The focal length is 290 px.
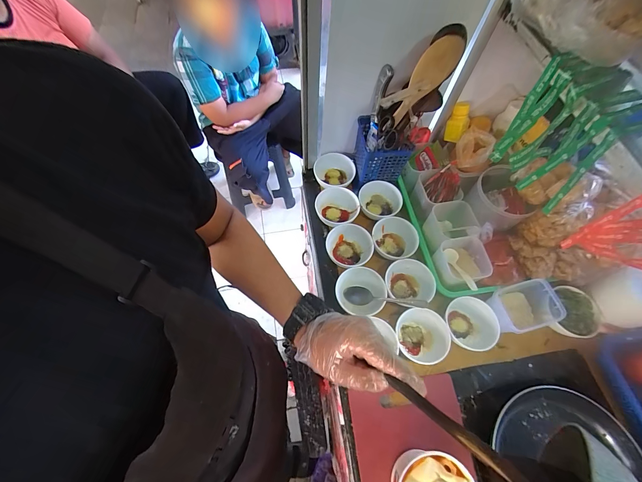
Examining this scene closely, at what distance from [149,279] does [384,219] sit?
0.48 metres

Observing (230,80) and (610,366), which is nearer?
(610,366)

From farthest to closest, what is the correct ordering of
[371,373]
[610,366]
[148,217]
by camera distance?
[610,366] → [371,373] → [148,217]

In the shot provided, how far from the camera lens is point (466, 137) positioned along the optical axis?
577 millimetres

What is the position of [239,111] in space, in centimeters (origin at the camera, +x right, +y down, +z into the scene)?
(-31.8, -50.4, 112.8)

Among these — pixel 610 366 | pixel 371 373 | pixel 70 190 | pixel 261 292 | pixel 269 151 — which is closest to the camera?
pixel 70 190

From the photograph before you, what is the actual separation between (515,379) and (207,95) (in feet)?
3.83

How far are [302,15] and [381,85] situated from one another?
0.622 feet

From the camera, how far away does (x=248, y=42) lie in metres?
1.12

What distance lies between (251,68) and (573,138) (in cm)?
110.3

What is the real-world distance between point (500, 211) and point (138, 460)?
2.077 ft

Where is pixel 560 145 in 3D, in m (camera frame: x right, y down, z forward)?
(0.323, -0.129, 0.390)

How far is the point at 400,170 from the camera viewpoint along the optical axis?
614 millimetres

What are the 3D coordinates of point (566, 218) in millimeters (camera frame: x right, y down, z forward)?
(431, -40, 508)

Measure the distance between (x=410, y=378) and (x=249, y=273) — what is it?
26.6 centimetres

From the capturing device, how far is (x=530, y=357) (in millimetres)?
534

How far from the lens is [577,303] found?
21.25 inches

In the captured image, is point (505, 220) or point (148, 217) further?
point (505, 220)

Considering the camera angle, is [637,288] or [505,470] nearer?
[505,470]

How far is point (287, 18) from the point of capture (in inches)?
69.09

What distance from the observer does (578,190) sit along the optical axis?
19.38 inches

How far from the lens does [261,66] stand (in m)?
1.11

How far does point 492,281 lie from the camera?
547 millimetres
